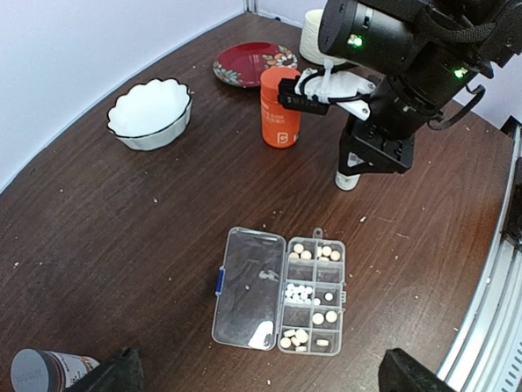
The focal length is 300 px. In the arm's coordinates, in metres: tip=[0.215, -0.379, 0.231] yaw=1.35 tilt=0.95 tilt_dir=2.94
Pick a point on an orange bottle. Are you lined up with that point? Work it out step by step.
Orange bottle: at (280, 121)
Where the gripper would land if lowered vertically: (268, 372)
Error right in the picture ~ 0.019 m
Error up in the picture ~ 0.290 m
Picture right, in the arm's axes = (cos(yaw), sin(yaw)) = (cos(1.35), sin(1.35)) = (0.219, 0.976)
Picture up, in the arm's axes = (-sin(yaw), cos(yaw)) = (-0.976, 0.219)
Move = error right * picture right + error up * picture up = 0.019 * (0.219, 0.976) + 0.290 * (-0.976, 0.219) = (-0.279, 0.082) m
New position = tip + move = (0.215, -0.379) + (-0.279, 0.082) = (-0.064, -0.297) m
Distance to move = sqrt((-0.279)**2 + 0.082**2) = 0.291 m
Lined up (within 0.02 m)? 0.291 >= 0.02, so no
